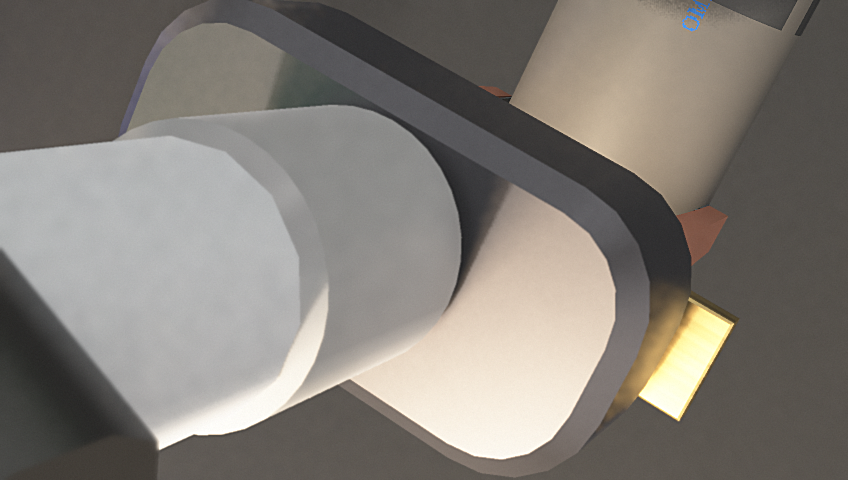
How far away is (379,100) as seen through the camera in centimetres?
23.5

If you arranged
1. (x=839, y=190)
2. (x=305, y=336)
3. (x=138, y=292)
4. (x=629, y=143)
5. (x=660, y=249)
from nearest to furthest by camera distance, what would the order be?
1. (x=138, y=292)
2. (x=305, y=336)
3. (x=660, y=249)
4. (x=629, y=143)
5. (x=839, y=190)

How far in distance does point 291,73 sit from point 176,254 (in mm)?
85

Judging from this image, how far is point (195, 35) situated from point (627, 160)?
0.13 m

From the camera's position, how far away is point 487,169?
22.8cm

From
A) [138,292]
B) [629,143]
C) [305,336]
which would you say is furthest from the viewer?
[629,143]

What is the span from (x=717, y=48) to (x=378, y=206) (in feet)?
0.52

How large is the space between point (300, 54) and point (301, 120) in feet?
0.12

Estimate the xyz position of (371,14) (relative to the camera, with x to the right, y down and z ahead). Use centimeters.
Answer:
(-2.6, -11.2, 68.1)

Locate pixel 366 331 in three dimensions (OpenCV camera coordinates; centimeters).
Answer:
(-0.8, 1.3, 20.2)

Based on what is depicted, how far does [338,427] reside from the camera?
0.61 metres

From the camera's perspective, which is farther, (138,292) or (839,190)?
(839,190)

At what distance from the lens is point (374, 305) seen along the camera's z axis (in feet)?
0.66

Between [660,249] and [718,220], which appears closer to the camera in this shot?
[660,249]

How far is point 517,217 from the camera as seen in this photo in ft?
0.74

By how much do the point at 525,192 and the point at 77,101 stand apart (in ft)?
1.56

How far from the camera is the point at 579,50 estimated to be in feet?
1.13

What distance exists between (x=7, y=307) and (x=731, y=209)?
561 millimetres

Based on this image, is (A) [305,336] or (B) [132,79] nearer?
(A) [305,336]

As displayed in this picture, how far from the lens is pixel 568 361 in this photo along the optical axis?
8.91 inches

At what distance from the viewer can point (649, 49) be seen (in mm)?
335

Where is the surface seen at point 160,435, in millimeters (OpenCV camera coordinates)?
(-32, 24, 167)

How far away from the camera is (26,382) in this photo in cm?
11.6
